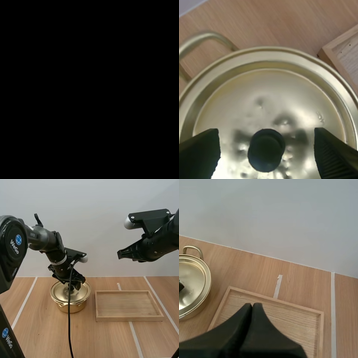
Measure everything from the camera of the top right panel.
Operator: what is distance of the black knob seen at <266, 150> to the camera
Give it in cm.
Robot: 11.2 centimetres.
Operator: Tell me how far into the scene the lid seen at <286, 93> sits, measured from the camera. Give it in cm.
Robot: 14.7 centimetres.
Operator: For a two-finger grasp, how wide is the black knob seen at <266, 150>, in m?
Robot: 0.023 metres.
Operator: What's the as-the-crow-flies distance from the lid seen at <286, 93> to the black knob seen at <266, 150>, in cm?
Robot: 5.4 centimetres.
